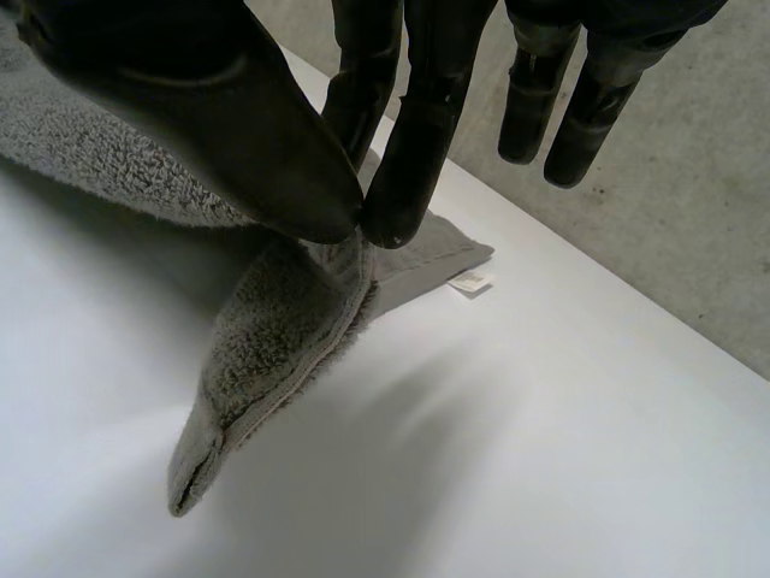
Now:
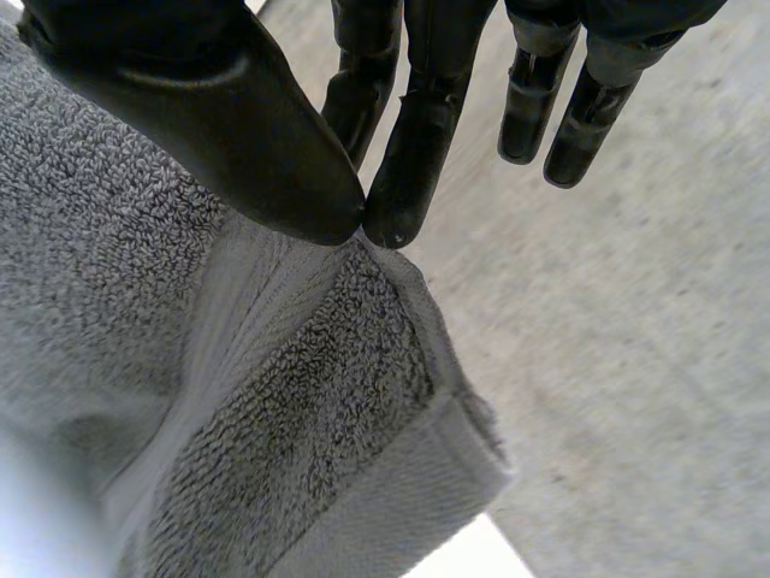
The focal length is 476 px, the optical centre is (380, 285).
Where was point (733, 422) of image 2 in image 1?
out of view
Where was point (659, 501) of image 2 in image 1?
out of view
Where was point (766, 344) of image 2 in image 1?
out of view
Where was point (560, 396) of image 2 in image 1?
[758, 177]
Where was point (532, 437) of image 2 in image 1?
[728, 232]
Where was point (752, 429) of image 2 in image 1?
out of view
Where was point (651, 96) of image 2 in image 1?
out of view
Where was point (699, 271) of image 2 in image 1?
out of view
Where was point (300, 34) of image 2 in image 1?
out of view
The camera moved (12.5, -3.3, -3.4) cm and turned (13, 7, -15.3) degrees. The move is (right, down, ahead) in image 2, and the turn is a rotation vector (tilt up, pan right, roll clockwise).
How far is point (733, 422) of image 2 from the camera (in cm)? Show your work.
Match in image 1: out of view, so can't triangulate
Depth: about 51.8 cm
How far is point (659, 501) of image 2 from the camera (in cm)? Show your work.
Match in image 1: out of view, so can't triangulate
Depth: about 54.0 cm
